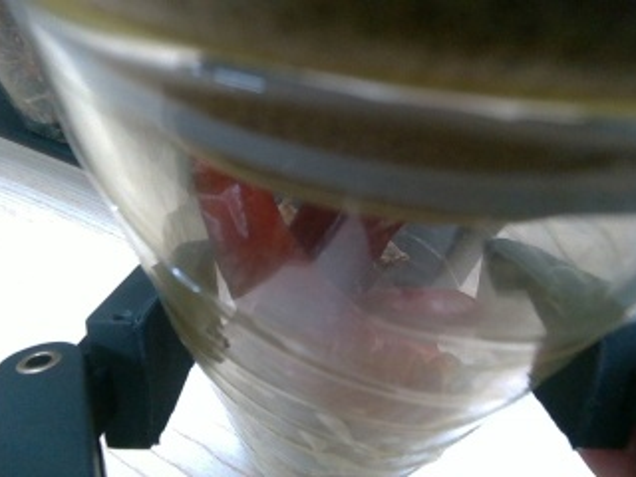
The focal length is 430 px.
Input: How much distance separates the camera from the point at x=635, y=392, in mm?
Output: 71 mm
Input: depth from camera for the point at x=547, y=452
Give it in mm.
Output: 158 mm
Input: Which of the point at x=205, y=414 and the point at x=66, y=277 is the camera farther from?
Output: the point at x=66, y=277
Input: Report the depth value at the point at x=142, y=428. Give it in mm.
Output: 71 mm
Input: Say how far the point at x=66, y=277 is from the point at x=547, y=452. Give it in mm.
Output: 205 mm
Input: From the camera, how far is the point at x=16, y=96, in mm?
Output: 201 mm
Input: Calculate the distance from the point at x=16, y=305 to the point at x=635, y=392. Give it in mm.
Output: 208 mm
